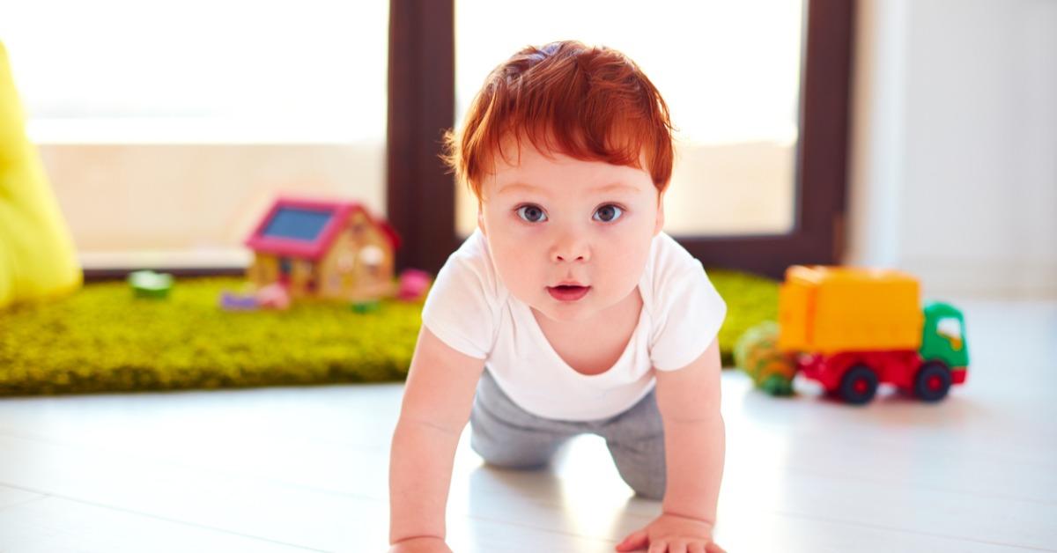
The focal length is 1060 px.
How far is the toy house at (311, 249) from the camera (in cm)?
209.4
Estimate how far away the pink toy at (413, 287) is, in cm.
210.7
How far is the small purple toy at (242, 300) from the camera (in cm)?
196.8
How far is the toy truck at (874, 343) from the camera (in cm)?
150.9
